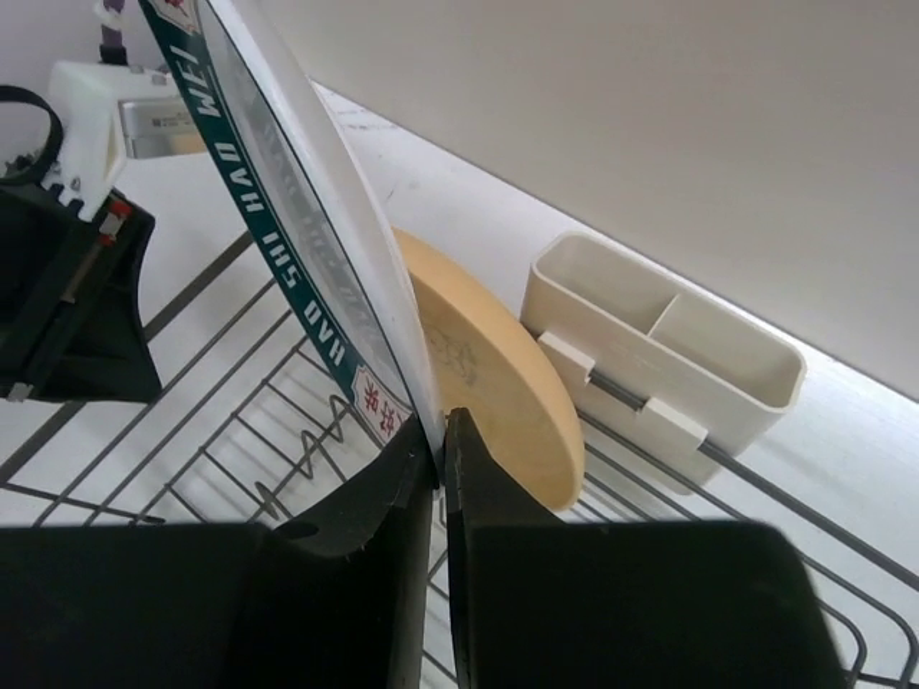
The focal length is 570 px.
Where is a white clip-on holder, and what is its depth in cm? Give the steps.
Position in the image: (665, 369)
Endpoints: (525, 299), (762, 432)
Size in pixels = sqrt((762 - 525)**2 + (432 - 299)**2) = 272 px
Real size ~ 12.0 cm
Depth = focal length * real size / size in pixels = 570 * 12.0 / 272 = 25.1 cm
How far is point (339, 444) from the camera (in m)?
0.39
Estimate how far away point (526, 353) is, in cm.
21.2
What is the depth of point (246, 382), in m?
0.42
